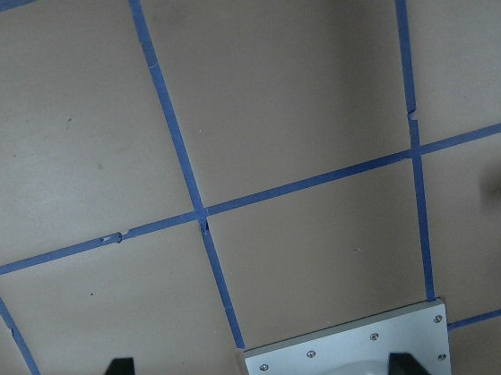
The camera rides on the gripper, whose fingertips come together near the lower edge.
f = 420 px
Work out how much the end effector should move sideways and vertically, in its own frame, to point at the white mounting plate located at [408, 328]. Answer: right by 8.2 inches, down by 4.8 inches
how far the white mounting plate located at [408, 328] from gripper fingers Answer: about 16.4 inches
